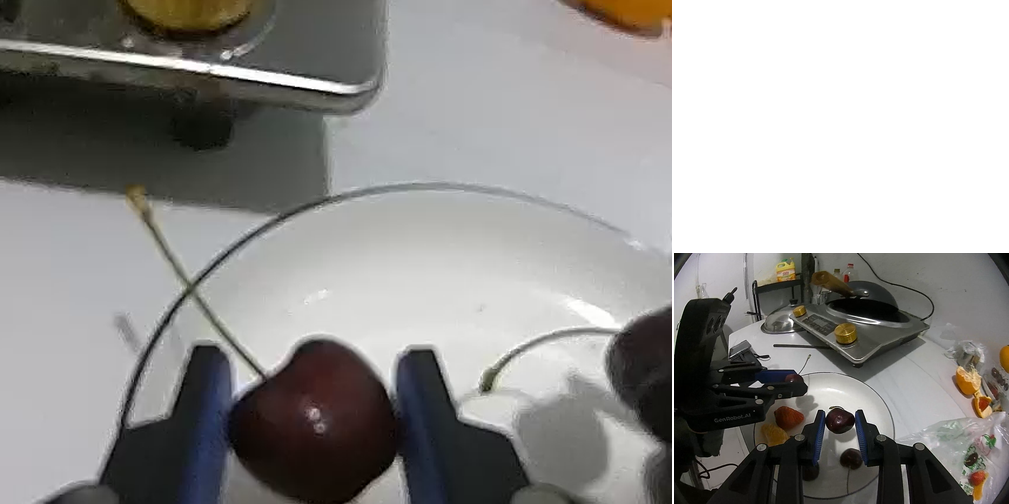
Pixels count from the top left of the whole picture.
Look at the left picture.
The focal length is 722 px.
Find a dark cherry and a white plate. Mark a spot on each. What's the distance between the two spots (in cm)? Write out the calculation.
Dark cherry: at (312, 423), depth ≈ 10.4 cm
White plate: at (409, 244), depth ≈ 20.3 cm
Offset across the image ≈ 3.4 cm
Depth offset = 20.3 - 10.4 = 9.9 cm
Distance = √(offset across the image² + depth offset²) = √(3.4² + 9.9²) = 10.5 cm
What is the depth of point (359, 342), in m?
0.190
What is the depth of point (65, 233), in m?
0.216
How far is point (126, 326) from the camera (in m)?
0.194
